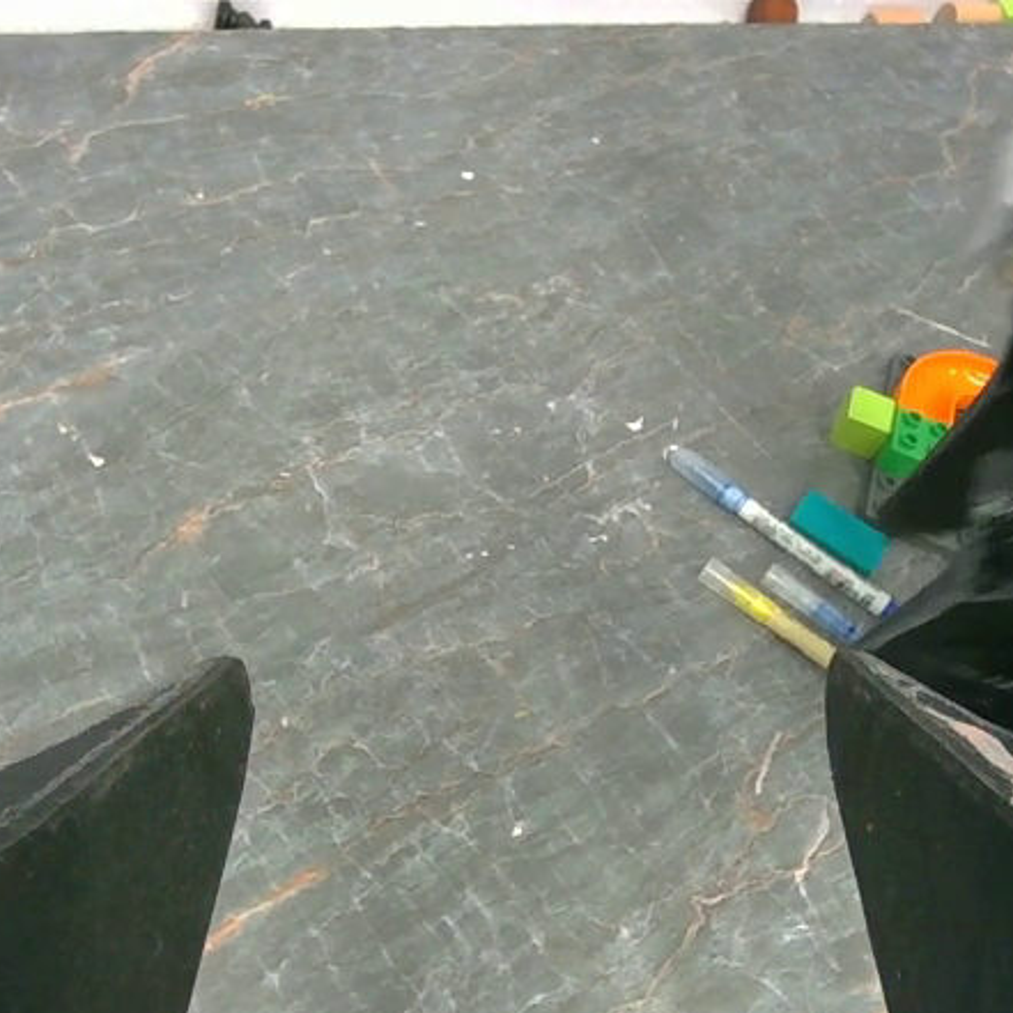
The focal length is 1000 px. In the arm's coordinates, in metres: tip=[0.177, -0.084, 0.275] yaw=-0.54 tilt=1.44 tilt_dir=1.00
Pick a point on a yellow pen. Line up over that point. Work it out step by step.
Yellow pen: pixel (717, 575)
Spot straight below the gripper: (410, 970)
Error right in the image: about 0.138 m
Error up in the image: about 0.183 m
Image right, in the arm's axes = (cos(yaw), sin(yaw)) = (cos(-0.54), sin(-0.54)) = (0.858, -0.514)
Image up, in the arm's axes = (-sin(yaw), cos(yaw)) = (0.514, 0.858)
Move = error right * image right + error up * image up = 0.138 * (0.858, -0.514) + 0.183 * (0.514, 0.858) = (0.212, 0.086) m
Target = tip + move = (0.177, -0.084) + (0.212, 0.086) = (0.389, 0.002) m
Distance to move = sqrt(0.212^2 + 0.086^2) = 0.229 m
Lined up before moving (within 0.02 m)? 0.229 >= 0.02, so no
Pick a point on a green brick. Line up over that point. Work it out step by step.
Green brick: pixel (860, 430)
Spot straight below the gripper: (410, 970)
Error right in the image: about 0.221 m
Error up in the image: about 0.273 m
Image right, in the arm's axes = (cos(yaw), sin(yaw)) = (cos(-0.54), sin(-0.54)) = (0.858, -0.514)
Image up, in the arm's axes = (-sin(yaw), cos(yaw)) = (0.514, 0.858)
Move = error right * image right + error up * image up = 0.221 * (0.858, -0.514) + 0.273 * (0.514, 0.858) = (0.330, 0.121) m
Target = tip + move = (0.177, -0.084) + (0.330, 0.121) = (0.507, 0.037) m
Distance to move = sqrt(0.330^2 + 0.121^2) = 0.351 m
Lined up before moving (within 0.02 m)? 0.351 >= 0.02, so no
